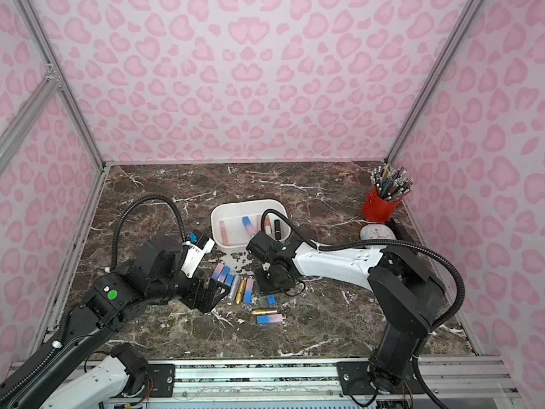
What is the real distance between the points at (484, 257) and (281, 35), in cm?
84.8
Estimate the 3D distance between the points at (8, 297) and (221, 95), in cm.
85.4
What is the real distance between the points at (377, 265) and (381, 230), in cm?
55.7
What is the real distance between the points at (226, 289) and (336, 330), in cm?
38.1
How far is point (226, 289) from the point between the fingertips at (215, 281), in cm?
5.2
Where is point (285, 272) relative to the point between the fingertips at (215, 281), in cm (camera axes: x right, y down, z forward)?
15.4, -3.3, -4.3
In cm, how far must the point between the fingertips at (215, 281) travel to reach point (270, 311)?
24.2
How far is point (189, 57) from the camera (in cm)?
95.4
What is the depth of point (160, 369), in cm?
76.4
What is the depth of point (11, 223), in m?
0.79
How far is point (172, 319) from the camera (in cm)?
85.2
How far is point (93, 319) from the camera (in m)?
0.46
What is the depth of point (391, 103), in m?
1.08
